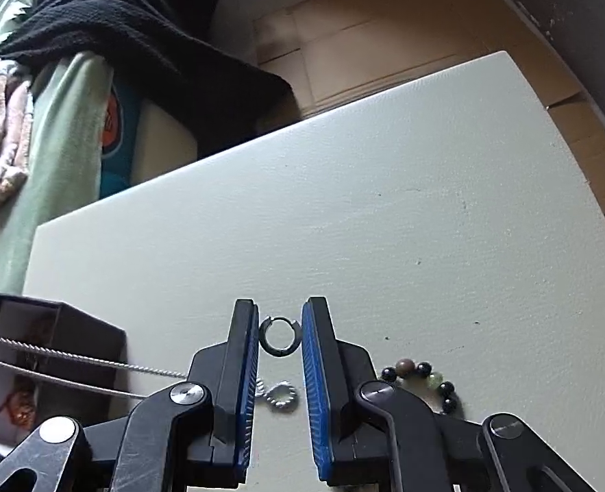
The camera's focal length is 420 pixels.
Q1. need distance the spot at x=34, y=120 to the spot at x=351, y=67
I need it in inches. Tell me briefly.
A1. My estimate is 27.4 inches.

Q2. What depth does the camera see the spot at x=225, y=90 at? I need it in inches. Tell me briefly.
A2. It's roughly 31.3 inches from the lens.

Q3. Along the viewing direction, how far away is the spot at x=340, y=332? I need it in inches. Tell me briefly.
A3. The camera is 8.4 inches from the spot at x=340, y=332.

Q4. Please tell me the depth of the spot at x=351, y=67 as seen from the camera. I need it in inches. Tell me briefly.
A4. The spot at x=351, y=67 sits about 36.0 inches away.

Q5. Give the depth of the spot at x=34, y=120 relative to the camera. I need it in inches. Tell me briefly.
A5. I'd say 19.2 inches.

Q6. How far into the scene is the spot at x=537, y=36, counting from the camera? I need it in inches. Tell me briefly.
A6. Maybe 29.5 inches.

